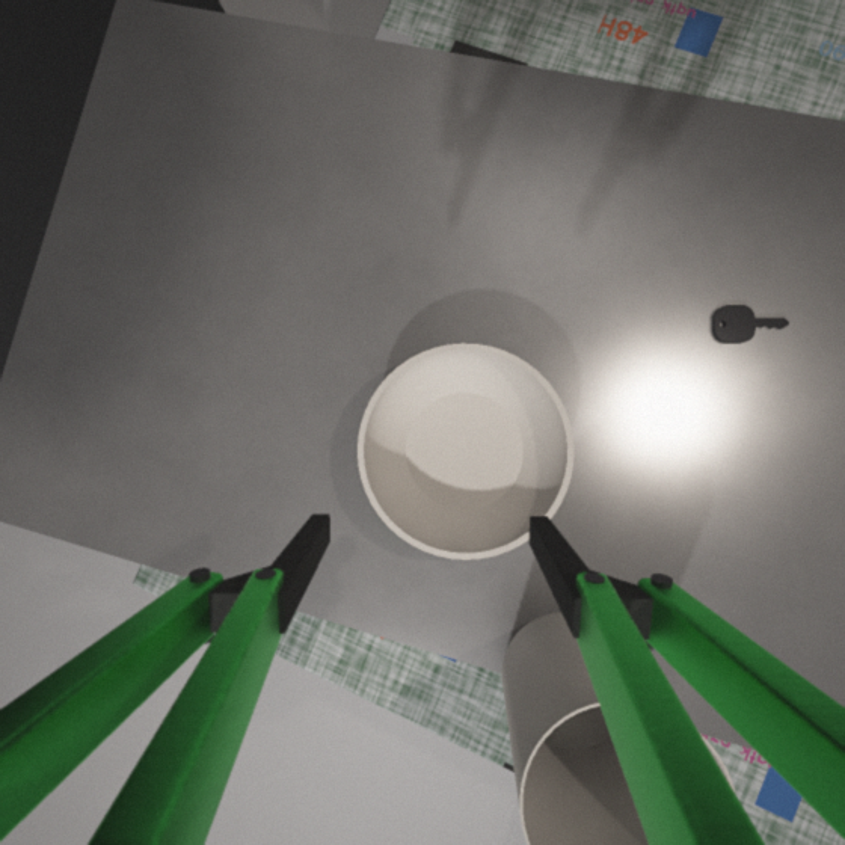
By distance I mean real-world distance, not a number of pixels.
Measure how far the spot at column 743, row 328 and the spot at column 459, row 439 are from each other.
Approx. 180 mm
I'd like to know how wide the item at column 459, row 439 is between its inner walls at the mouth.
Approx. 110 mm
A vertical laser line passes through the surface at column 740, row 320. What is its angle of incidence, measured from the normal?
Approx. 0°
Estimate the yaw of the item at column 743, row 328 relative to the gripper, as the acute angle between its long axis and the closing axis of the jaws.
Approx. 0°
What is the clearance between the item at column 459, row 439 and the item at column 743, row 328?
Approx. 111 mm
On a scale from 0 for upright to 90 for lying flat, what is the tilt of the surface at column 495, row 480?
Approx. 90°
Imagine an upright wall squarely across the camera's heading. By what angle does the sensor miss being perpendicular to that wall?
Approx. 7°
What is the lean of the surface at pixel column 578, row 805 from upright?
Approx. 1°
